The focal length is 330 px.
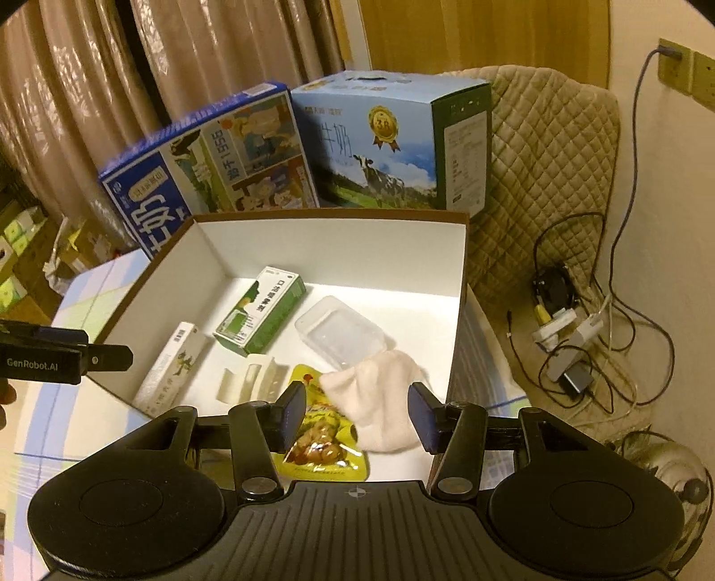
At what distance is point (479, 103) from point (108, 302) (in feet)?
2.238

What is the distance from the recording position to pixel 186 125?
339 mm

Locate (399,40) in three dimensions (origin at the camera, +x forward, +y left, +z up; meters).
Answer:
(0.402, -0.067, 0.427)

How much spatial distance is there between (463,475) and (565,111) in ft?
2.161

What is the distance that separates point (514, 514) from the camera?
0.046m

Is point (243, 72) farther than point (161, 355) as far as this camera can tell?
Yes

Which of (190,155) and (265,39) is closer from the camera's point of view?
(190,155)

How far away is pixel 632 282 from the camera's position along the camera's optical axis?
0.555 m

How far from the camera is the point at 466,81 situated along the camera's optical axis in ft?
1.042

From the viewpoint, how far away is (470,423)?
82 mm

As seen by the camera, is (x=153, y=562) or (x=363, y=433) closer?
(x=153, y=562)

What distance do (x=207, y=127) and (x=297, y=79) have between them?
3.125ft

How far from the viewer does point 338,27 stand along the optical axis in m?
0.645

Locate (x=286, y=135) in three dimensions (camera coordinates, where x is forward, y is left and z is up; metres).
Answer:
(0.410, 0.097, 0.239)

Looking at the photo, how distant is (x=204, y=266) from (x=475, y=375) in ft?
1.204

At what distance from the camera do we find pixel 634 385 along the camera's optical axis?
518mm

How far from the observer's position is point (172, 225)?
0.411 meters
